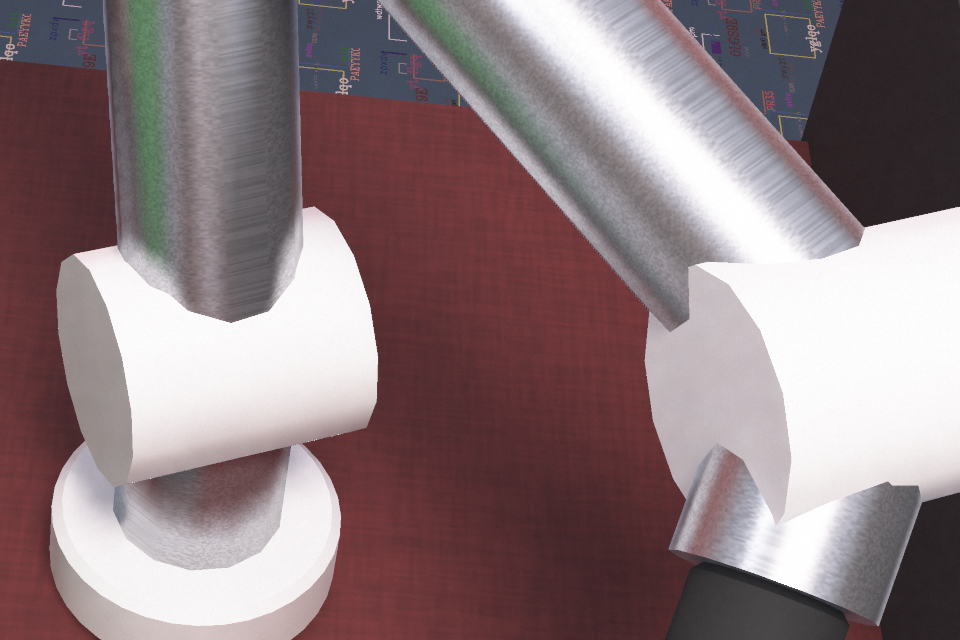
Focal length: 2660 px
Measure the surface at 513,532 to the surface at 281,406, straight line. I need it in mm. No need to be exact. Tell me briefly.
I get 184 mm.
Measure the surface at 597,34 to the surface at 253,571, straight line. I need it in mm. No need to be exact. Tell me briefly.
I get 324 mm.
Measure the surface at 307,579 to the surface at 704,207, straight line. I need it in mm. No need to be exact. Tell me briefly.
I get 313 mm.
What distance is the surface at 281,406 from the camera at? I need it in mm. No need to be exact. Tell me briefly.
Around 972 mm.
